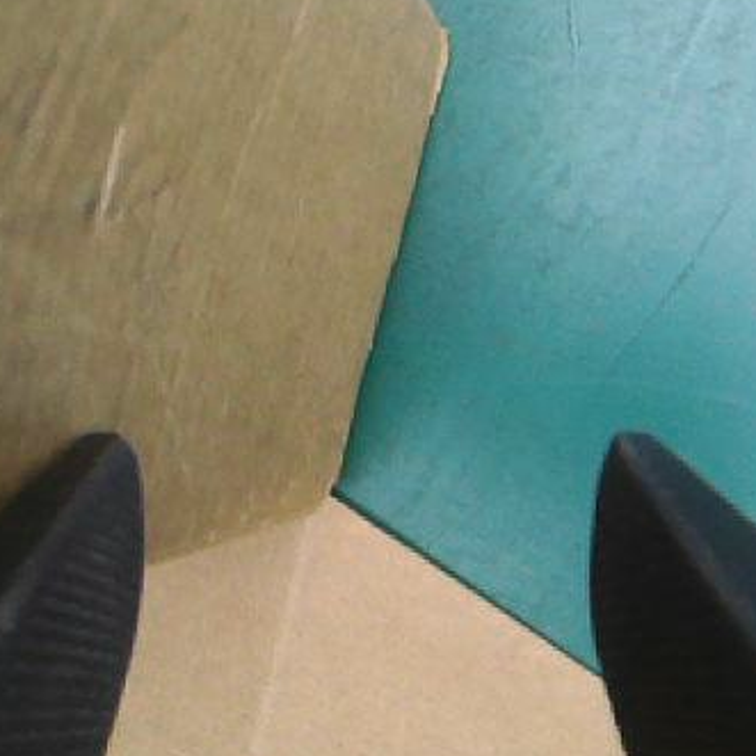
tip-to-flat board at pixel column 373, row 709 offset ... 0.1 inches right, then 4.1 inches down, then 3.2 inches forward.
